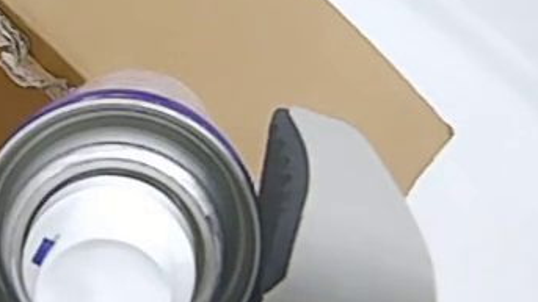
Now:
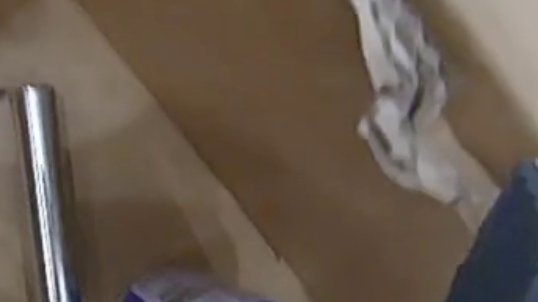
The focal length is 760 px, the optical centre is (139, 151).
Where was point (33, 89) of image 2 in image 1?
out of view
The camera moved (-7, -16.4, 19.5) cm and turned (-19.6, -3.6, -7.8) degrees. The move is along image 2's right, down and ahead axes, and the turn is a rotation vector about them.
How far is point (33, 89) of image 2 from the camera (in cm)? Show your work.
Same point in image 1: out of view, so can't triangulate
Depth ≈ 24.6 cm
